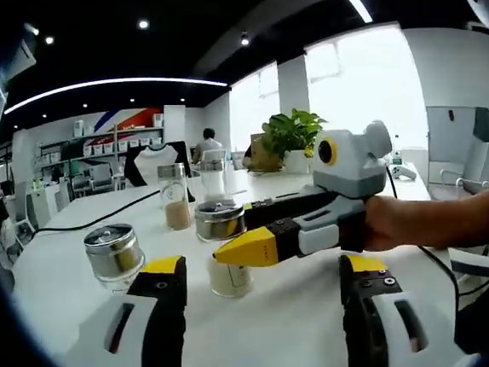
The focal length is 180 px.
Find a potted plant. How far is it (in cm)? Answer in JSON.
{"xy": [288, 137], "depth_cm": 95.1}
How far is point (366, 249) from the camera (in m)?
0.17
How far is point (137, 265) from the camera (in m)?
0.09
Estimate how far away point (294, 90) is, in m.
2.75
